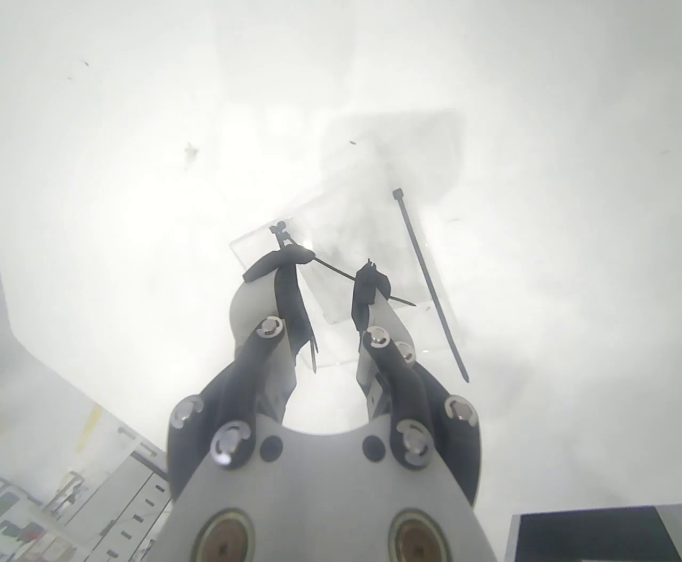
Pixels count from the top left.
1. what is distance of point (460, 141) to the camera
11.4 cm
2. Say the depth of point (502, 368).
16.2 cm
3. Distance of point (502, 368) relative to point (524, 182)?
12.0 cm
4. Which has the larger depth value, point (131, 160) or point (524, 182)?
point (131, 160)
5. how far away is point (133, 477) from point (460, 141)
374.1 cm
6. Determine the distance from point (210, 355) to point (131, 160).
19.0 cm
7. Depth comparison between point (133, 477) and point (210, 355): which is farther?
point (133, 477)
